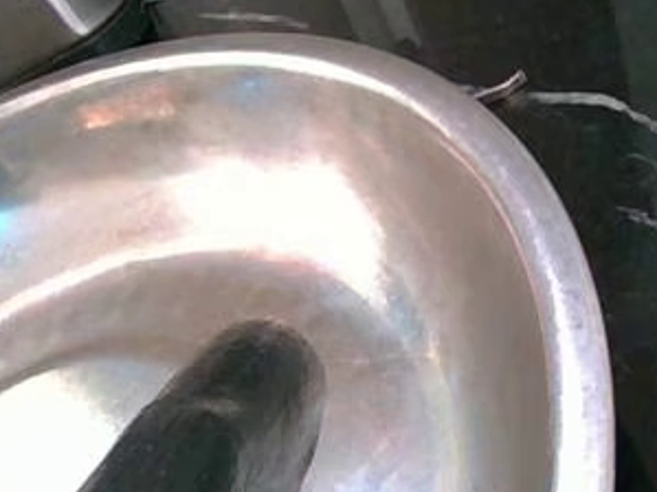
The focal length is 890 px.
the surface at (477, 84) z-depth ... 189 mm
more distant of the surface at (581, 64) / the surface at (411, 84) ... The surface at (581, 64)
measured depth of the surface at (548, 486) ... 82 mm
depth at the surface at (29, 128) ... 187 mm
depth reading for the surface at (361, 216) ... 155 mm
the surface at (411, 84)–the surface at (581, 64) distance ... 62 mm
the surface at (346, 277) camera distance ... 152 mm
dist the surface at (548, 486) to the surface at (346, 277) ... 74 mm
